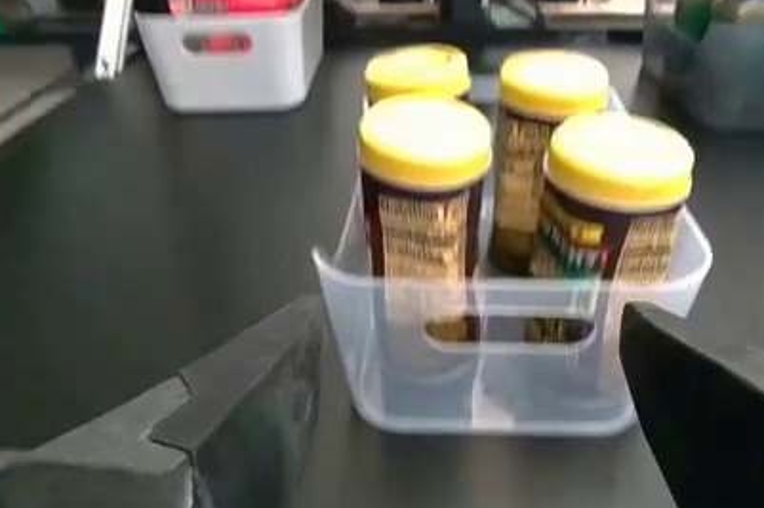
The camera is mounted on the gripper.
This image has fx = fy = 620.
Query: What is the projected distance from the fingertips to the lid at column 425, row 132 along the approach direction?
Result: 13.2 cm.
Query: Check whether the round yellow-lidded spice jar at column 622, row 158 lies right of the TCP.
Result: Yes.
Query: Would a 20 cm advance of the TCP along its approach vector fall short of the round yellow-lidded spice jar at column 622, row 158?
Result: No.
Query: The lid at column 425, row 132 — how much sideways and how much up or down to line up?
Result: 0.9 cm to the left, 0.5 cm up.
